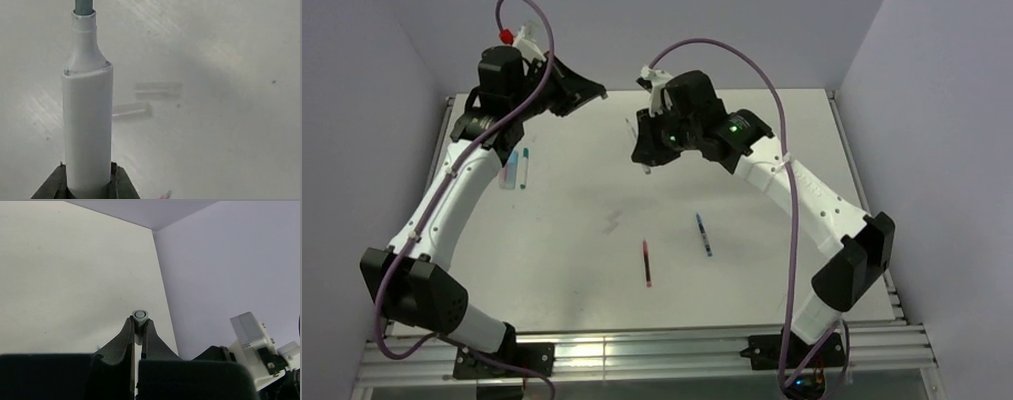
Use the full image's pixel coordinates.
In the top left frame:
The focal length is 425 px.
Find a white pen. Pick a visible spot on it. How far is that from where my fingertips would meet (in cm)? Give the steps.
Where the fingertips would meet: pixel (89, 177), depth ≈ 14.9 cm
White pen: pixel (87, 101), depth ≈ 10.4 cm
Forward = object depth − fingertip depth = 10.4 − 14.9 = -4.5 cm
Right of the fingertips ≈ 0.1 cm
Down from the fingertips ≈ -2.4 cm
Distance = √(forward² + right² + down²) = √((-4.5)² + 0.1² + (-2.4)²) = 5.1 cm
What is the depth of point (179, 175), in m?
0.403
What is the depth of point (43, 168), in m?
0.451
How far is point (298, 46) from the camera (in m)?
0.372
